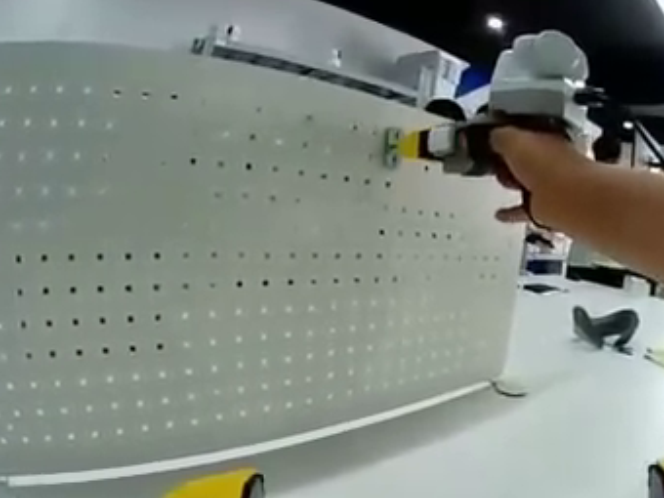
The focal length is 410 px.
### How much distance separates the camera from the surface at (x=286, y=344) in cm?
Around 40.2 cm.

### Please tell me the depth of the surface at (x=465, y=243) as seen from the camera. (in cm)
Around 51.0 cm.

### Tell me how far into the scene the surface at (x=524, y=442) sits, measured from the camera. (in cm)
Around 41.5 cm.

